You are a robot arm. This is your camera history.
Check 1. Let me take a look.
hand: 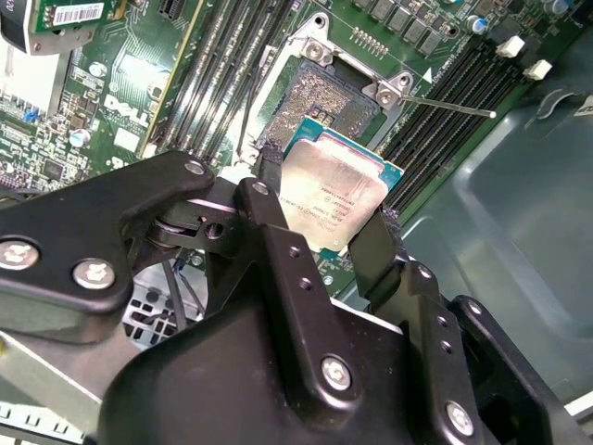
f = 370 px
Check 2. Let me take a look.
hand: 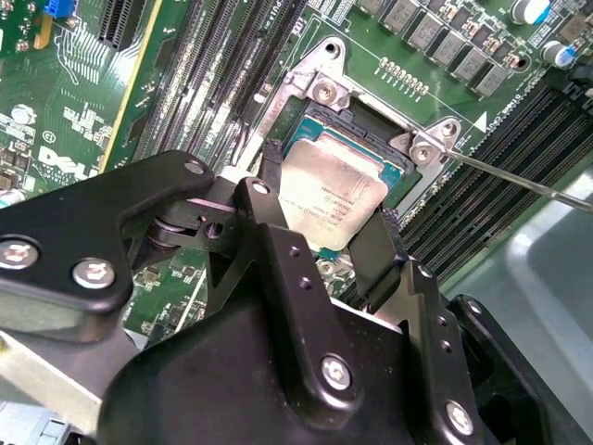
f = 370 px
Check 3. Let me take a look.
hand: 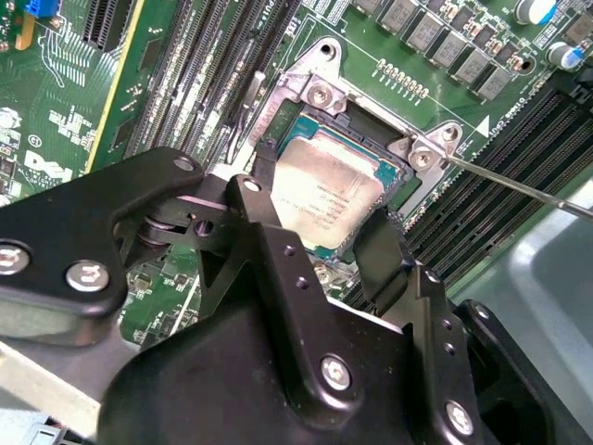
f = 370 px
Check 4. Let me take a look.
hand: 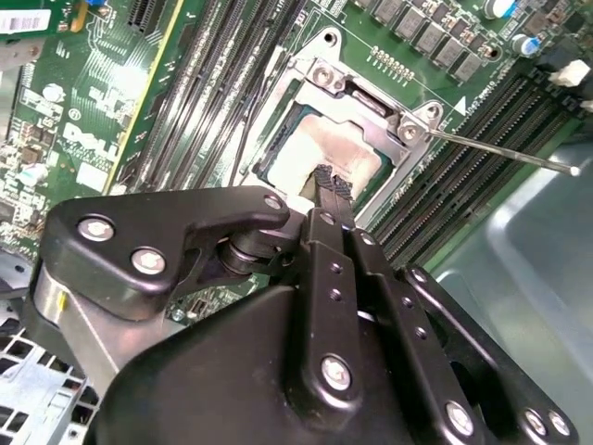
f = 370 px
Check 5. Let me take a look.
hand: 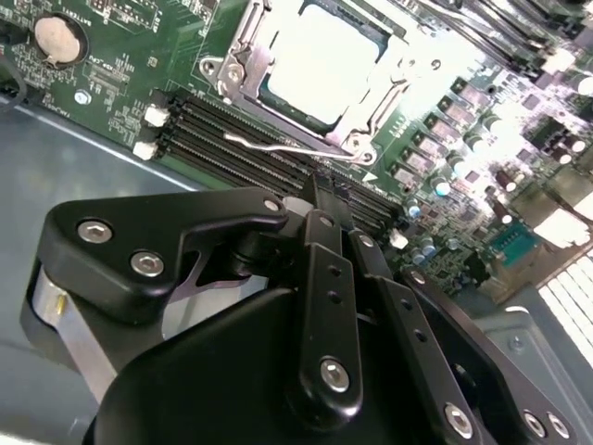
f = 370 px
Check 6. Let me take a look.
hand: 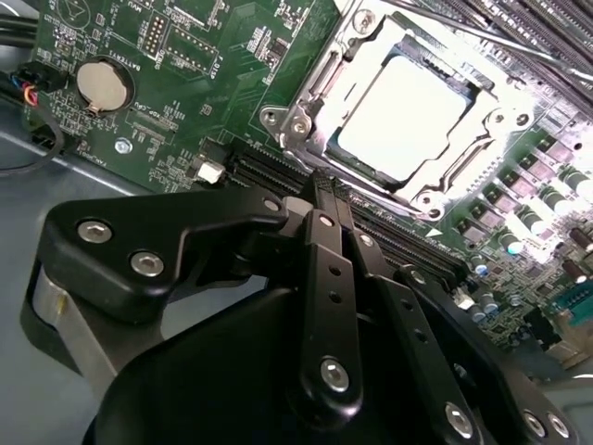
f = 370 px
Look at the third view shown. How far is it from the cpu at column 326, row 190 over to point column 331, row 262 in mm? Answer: Close to 42 mm.
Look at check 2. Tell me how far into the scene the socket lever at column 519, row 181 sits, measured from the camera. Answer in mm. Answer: Close to 112 mm.
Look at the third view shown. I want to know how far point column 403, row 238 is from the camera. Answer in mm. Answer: Looks like 137 mm.
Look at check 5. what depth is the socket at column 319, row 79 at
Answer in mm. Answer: Estimated at 173 mm.
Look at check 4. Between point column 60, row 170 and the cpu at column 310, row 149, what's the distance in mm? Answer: It's about 126 mm.
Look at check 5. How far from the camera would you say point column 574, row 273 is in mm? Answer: Roughly 190 mm from the viewpoint.
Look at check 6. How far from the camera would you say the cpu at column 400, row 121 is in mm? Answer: 152 mm from the camera.
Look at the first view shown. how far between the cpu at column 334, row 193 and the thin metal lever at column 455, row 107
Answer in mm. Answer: 69 mm
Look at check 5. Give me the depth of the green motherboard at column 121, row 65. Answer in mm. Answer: Somewhere near 180 mm.
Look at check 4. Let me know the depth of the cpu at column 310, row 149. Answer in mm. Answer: Somewhere near 168 mm.
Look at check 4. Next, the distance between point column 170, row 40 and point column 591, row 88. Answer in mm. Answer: I'd say 161 mm.
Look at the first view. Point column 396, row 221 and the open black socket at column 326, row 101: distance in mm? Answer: ~93 mm
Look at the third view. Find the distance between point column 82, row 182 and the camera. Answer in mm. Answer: Its depth is about 78 mm.
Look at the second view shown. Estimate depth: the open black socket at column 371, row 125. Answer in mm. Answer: It's about 145 mm away.
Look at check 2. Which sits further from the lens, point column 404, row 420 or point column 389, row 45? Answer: Point column 389, row 45 is farther.
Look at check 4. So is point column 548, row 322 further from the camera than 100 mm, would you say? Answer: yes
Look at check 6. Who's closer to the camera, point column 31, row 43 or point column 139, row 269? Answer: Point column 139, row 269 is nearer the lens.
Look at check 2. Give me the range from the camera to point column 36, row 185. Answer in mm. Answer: That's 164 mm.
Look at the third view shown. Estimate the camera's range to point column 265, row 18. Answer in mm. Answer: The depth is 119 mm.
